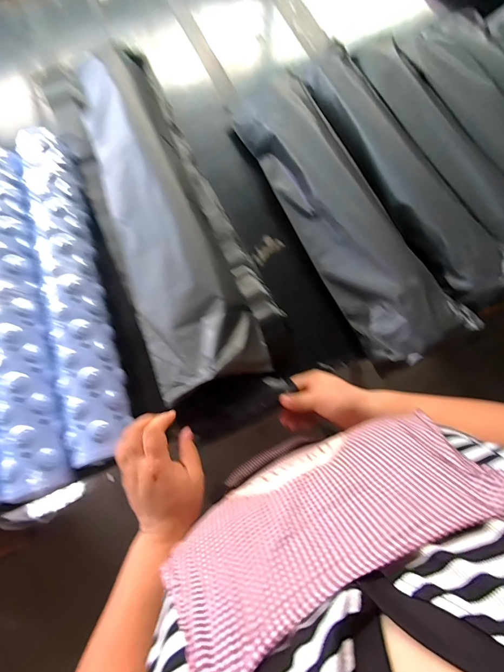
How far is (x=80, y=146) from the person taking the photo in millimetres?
673

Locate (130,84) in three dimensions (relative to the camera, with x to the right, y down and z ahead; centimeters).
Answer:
(-22.8, -47.1, 60.3)

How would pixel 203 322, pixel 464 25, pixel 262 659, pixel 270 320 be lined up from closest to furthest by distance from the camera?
pixel 262 659
pixel 203 322
pixel 270 320
pixel 464 25

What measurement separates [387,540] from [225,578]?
0.111 metres

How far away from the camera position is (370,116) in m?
0.640

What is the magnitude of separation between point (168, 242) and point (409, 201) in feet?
1.418

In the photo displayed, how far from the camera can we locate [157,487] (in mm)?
343

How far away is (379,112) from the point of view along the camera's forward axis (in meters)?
0.644

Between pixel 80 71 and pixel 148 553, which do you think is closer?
pixel 148 553

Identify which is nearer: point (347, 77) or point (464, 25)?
point (347, 77)

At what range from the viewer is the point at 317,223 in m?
0.585

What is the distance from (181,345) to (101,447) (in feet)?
0.572

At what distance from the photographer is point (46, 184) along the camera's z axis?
57.1cm

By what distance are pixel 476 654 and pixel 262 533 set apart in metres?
0.133

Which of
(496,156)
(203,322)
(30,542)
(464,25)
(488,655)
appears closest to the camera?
(488,655)

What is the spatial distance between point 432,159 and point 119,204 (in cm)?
58.7

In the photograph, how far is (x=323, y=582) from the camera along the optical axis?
0.626 ft

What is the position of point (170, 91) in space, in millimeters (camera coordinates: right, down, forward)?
(-196, -584, 772)

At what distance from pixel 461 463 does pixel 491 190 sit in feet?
1.820

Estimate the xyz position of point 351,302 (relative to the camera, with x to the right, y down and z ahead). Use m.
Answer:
(0.169, -0.056, 0.547)

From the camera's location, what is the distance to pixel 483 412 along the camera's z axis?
38.6 cm

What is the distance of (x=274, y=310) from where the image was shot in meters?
0.540

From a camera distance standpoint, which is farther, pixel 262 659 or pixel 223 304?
pixel 223 304
